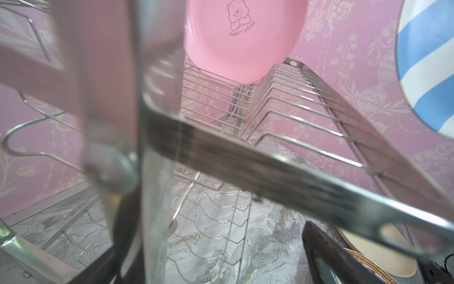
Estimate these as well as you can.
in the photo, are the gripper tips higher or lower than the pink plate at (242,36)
lower

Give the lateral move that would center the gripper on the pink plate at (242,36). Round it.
4 centimetres right

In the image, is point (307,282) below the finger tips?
yes

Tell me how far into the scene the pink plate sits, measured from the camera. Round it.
29 centimetres

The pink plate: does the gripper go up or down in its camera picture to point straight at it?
up

